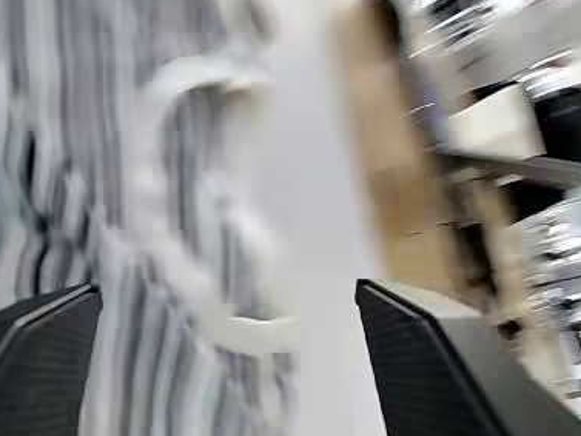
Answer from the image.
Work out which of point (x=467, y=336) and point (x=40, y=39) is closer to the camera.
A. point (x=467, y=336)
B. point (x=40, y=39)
A.
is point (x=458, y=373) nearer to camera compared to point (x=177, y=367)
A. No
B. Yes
B.
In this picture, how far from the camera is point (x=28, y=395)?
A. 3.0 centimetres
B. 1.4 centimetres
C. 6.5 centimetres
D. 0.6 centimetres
C.
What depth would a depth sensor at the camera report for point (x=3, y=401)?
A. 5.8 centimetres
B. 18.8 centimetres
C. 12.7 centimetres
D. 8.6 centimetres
A.
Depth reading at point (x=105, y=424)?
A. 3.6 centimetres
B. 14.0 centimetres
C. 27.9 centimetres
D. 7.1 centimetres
B.
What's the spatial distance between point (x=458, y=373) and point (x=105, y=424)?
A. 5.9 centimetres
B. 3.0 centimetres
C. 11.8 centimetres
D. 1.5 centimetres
C.
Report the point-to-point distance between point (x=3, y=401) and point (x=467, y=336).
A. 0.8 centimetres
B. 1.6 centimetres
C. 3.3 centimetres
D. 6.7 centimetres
D.
